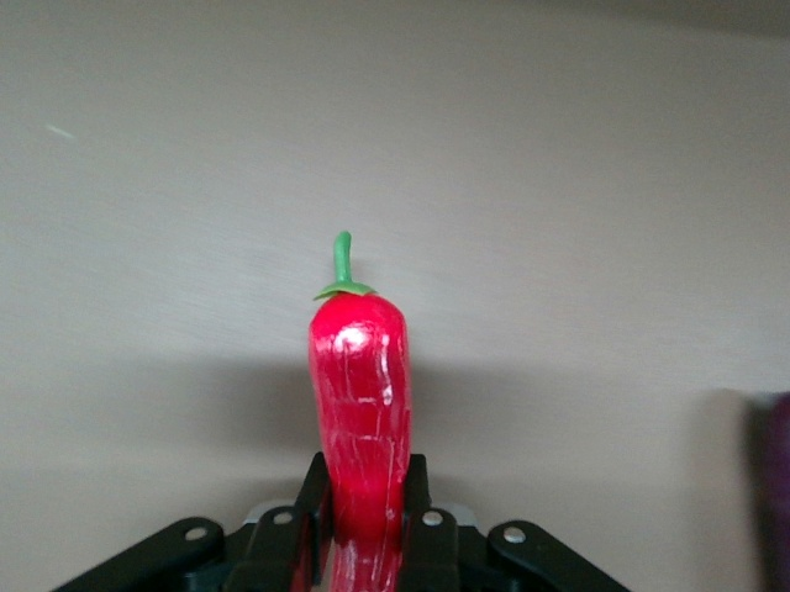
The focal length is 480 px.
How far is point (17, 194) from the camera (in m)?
0.172
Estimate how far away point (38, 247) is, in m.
0.171
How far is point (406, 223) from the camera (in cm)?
18.5
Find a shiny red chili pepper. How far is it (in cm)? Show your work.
Position in the image: (358, 329)
Opposite edges: (319, 415), (410, 408)
Apparent size = √((410 - 319)² + (415 - 408)²) = 91 px
Actual size ≈ 2.5 cm
Depth = focal length · actual size / apparent size = 480 · 2.5 / 91 = 13.2 cm
